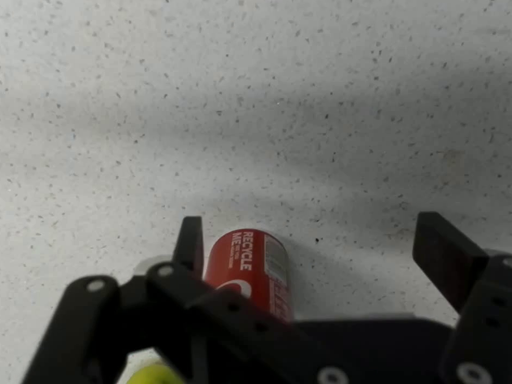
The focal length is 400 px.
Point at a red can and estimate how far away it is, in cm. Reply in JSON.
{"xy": [248, 271], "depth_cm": 23.1}
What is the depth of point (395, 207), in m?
0.262
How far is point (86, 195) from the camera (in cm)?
27.2
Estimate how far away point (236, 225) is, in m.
0.275
